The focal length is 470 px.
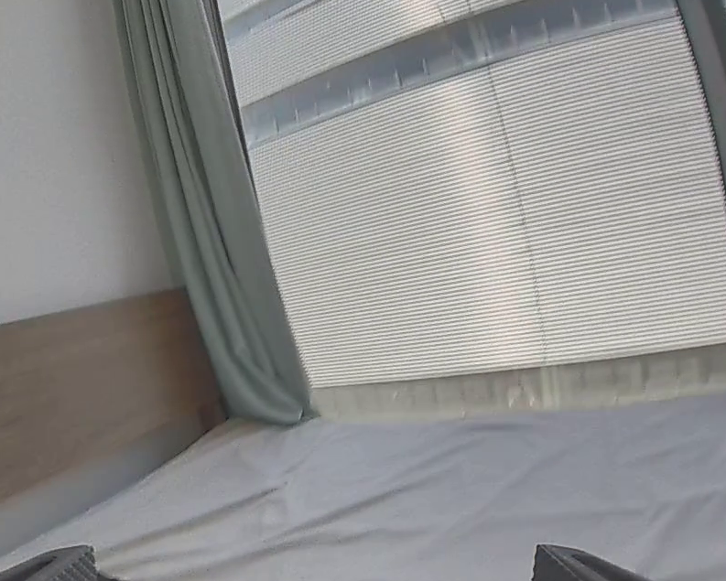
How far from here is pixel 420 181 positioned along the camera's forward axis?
1340 millimetres

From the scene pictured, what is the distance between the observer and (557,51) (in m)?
1.182

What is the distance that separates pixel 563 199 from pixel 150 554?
126.3cm

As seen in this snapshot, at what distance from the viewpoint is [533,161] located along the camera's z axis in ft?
4.055

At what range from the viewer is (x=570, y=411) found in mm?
1093

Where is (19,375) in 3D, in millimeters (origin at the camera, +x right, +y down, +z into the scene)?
(-809, 196, 939)

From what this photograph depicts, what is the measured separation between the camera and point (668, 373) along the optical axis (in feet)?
3.815

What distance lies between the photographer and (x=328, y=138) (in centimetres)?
142.6

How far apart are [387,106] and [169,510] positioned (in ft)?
3.974

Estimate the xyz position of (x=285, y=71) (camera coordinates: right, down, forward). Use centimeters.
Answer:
(-24.3, -71.6, 146.3)

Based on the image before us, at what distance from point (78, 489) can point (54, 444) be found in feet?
0.451

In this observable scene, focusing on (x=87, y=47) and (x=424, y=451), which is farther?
(x=87, y=47)

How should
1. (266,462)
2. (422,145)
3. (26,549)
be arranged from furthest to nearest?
(422,145) > (266,462) > (26,549)

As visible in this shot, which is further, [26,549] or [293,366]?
[293,366]

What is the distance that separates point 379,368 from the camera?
1.416 metres

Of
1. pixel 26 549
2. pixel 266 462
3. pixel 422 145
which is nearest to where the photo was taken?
pixel 26 549

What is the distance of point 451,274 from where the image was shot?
1330mm

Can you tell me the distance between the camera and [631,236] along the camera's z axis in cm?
117.3

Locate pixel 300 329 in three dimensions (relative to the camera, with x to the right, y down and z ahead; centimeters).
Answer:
(-19.5, 12.3, 148.4)

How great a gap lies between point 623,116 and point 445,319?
732 mm

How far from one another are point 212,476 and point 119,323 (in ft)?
1.715

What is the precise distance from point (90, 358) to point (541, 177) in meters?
1.301

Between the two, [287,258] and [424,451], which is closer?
[424,451]
